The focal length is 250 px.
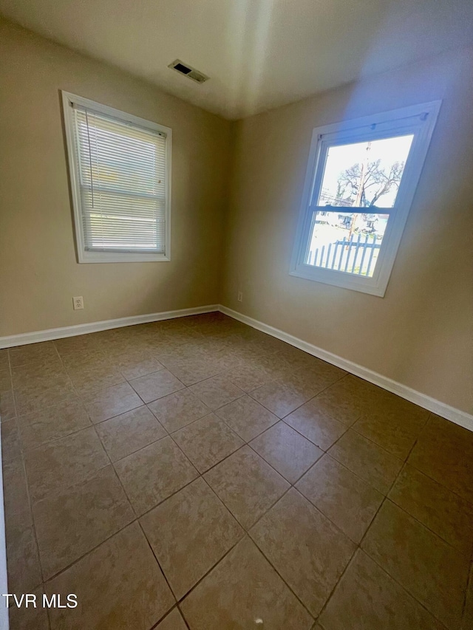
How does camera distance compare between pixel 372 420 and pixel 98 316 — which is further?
pixel 98 316

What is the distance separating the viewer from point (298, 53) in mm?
1780

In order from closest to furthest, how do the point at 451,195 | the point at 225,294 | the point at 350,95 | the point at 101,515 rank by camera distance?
the point at 101,515 < the point at 451,195 < the point at 350,95 < the point at 225,294

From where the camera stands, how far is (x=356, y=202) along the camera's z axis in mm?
2184

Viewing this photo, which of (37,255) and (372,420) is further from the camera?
(37,255)

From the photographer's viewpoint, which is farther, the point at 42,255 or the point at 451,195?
the point at 42,255

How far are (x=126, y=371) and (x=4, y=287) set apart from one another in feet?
4.18

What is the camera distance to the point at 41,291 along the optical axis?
91.3 inches

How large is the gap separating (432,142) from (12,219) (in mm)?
3233

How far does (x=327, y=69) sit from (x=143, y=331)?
287 centimetres

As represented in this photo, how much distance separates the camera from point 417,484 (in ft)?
4.43

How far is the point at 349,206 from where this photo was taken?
7.33 feet

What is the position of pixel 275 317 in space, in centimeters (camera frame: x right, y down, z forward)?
(46, 3, 299)

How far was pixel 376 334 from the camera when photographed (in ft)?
7.19

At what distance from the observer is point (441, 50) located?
5.30ft

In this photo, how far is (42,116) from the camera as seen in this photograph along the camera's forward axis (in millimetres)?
1996

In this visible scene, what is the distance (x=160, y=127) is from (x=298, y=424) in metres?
3.04

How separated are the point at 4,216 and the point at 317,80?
278 cm

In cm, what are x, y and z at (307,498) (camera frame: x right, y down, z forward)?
(35, 90, 123)

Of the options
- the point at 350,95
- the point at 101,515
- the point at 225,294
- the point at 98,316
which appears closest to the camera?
the point at 101,515

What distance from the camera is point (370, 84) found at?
195 centimetres

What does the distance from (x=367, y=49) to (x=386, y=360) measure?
2.26m

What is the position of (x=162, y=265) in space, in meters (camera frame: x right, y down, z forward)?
(-0.90, -0.60, 3.04)
